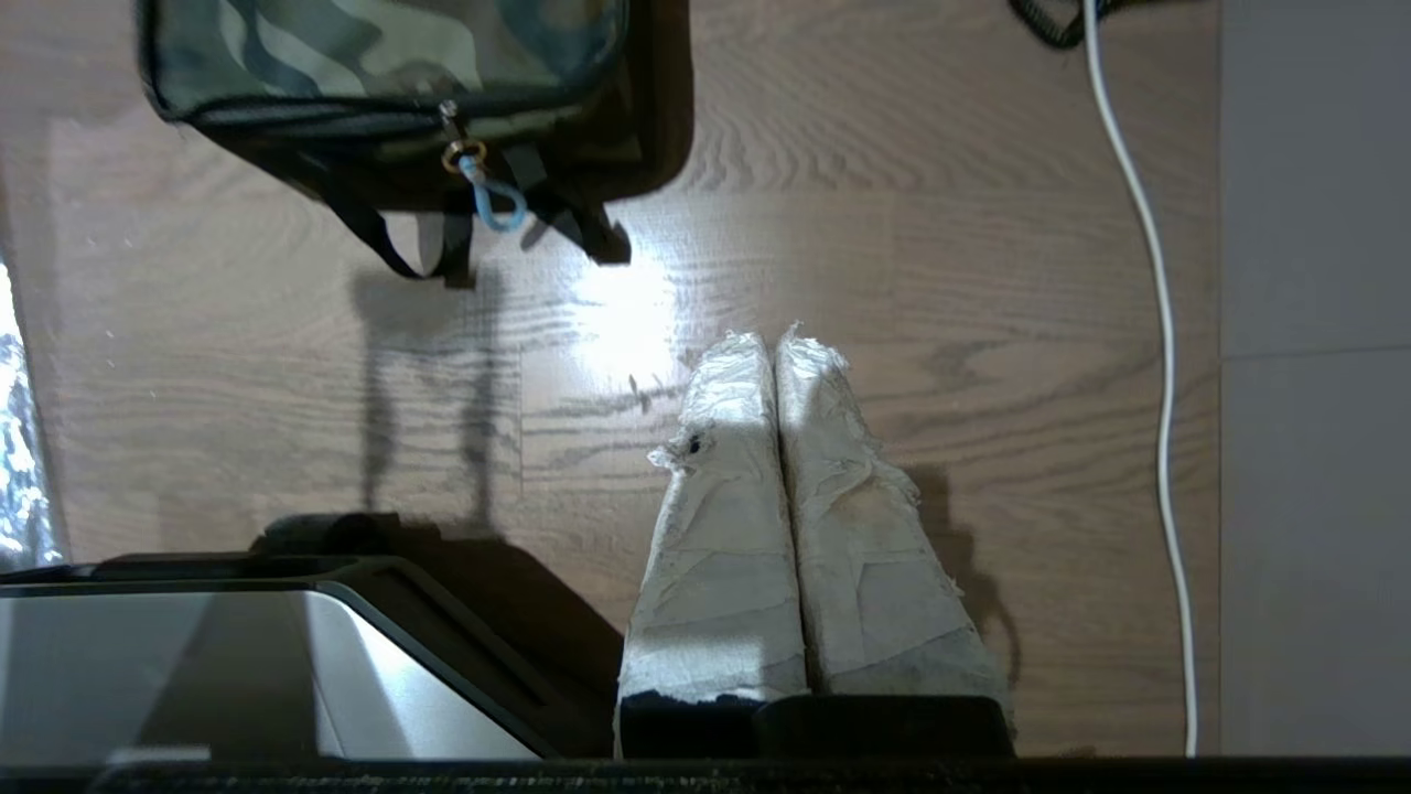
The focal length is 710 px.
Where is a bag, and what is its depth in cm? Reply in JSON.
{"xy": [463, 108], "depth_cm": 44.6}
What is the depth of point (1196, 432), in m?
0.600
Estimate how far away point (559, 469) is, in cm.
62.3
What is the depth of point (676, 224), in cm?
61.7
